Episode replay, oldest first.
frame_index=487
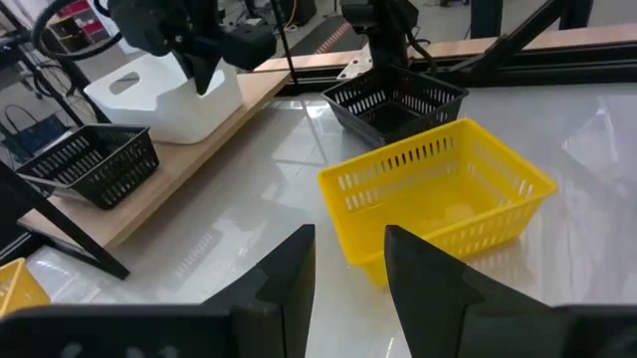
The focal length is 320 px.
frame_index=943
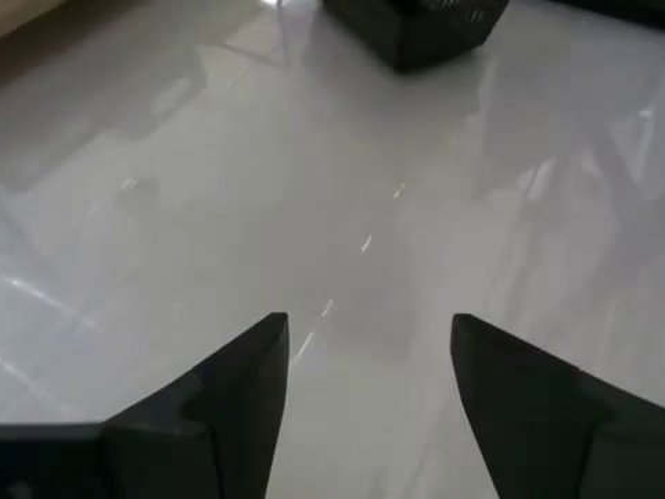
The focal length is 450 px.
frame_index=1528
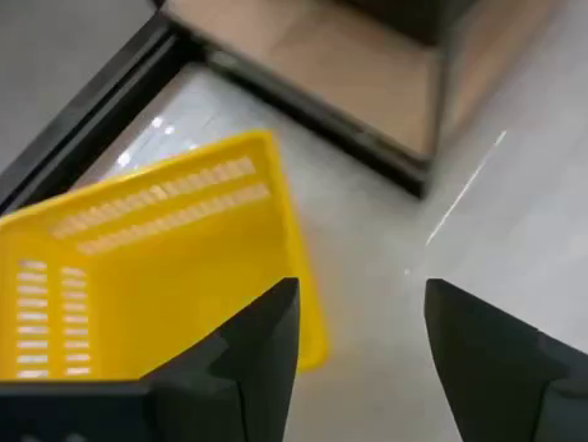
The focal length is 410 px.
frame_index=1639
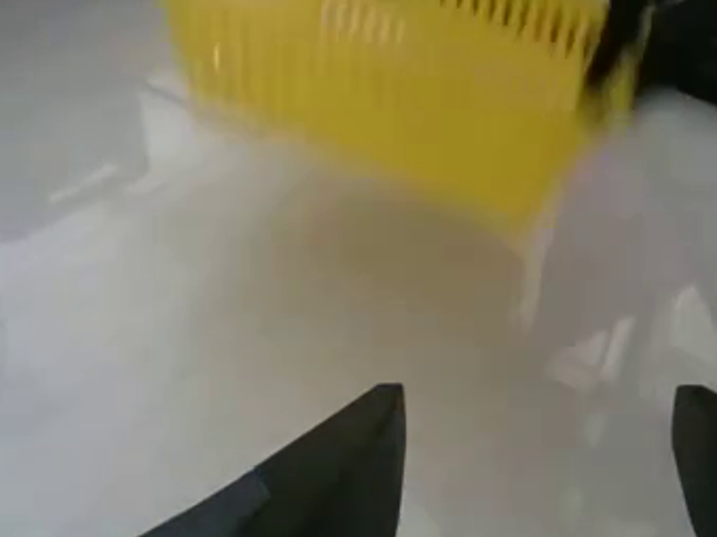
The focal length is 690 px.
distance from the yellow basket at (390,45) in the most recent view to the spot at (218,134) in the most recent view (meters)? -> 0.140
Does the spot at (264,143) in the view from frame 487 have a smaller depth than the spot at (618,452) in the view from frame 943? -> no
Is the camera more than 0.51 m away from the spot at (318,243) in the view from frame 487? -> no
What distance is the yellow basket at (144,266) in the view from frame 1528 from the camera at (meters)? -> 0.246
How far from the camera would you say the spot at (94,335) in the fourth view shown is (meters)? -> 0.235
